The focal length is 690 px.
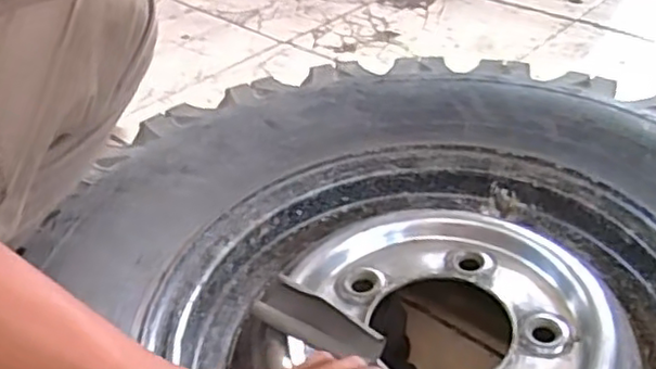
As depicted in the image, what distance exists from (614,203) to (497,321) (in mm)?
188

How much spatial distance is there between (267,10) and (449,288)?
2.842 feet

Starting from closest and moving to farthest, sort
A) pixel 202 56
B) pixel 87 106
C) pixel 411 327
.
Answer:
pixel 87 106 → pixel 411 327 → pixel 202 56

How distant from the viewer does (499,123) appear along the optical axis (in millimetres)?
684

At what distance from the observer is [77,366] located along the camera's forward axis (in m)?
0.384

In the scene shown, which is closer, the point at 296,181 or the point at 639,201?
the point at 639,201

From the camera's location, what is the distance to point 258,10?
1.440m

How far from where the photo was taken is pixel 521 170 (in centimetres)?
65.6

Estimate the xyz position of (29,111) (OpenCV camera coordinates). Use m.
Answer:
(-0.197, -0.048, 0.493)

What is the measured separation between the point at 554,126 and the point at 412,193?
0.154 metres

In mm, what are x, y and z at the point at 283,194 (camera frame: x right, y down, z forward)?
(-41, 10, 667)

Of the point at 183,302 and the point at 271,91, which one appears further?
the point at 271,91

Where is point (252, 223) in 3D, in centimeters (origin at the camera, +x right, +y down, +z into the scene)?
(-6.8, 3.5, 64.0)

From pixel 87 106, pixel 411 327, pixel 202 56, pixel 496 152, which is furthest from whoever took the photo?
pixel 202 56

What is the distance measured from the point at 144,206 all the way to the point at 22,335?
9.94 inches

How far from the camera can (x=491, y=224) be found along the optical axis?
1.992ft

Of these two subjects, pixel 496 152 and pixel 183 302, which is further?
pixel 496 152

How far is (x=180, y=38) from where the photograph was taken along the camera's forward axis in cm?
133.0

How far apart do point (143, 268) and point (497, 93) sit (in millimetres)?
380

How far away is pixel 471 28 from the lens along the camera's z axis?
1.278 metres

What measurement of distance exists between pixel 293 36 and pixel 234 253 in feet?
2.598

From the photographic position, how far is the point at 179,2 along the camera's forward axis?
1.454m

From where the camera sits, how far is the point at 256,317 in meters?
0.541
